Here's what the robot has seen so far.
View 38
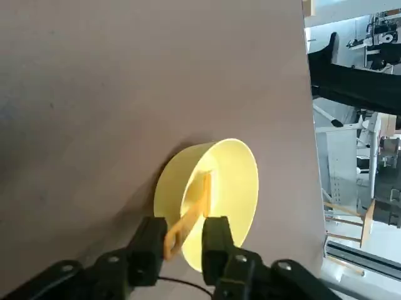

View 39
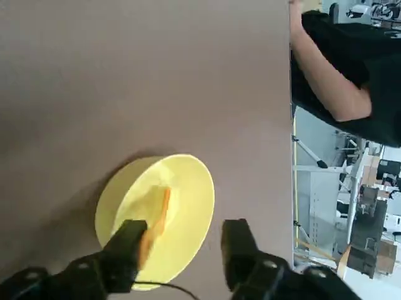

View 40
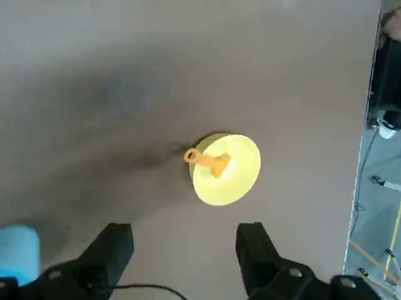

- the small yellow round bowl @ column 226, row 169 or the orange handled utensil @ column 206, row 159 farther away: The small yellow round bowl
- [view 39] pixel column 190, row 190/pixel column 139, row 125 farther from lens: Pixel column 190, row 190
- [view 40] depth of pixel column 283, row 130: 44.9 cm
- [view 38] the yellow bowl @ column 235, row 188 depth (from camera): 26.4 cm
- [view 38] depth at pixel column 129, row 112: 18.3 cm
